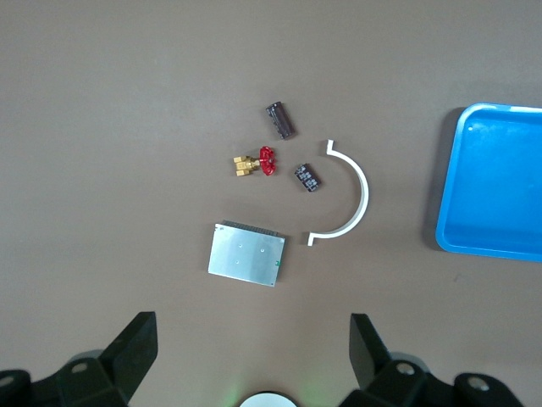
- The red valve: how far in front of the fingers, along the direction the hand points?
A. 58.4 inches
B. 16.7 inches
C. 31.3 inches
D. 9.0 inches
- B
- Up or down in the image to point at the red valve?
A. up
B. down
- A
